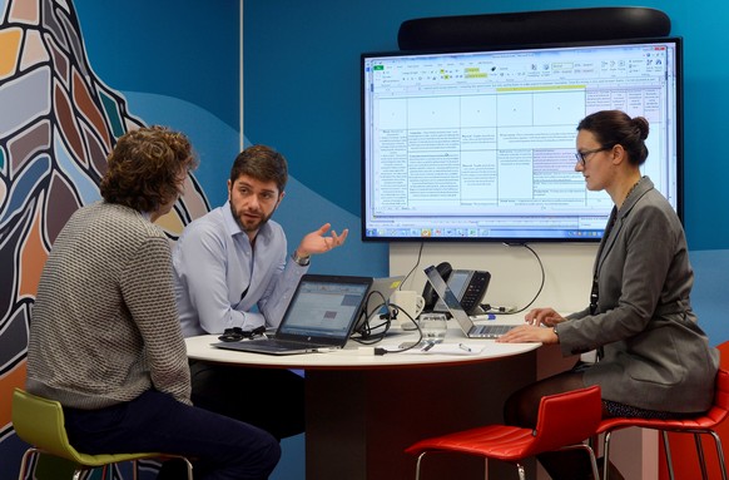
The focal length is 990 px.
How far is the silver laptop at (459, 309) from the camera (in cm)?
354.7
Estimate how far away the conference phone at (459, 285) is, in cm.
419.9
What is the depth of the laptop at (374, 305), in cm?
344.2
